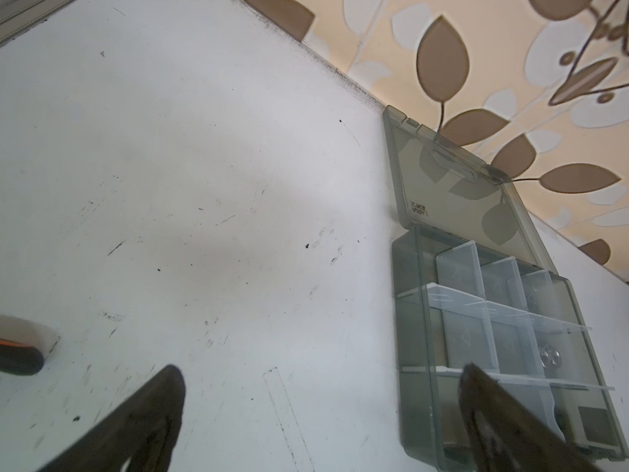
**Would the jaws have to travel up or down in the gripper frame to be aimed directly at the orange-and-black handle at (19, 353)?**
down

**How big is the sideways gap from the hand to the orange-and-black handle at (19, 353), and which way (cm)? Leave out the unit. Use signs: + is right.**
-16.4

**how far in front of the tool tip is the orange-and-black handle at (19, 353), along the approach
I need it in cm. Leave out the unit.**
4.1

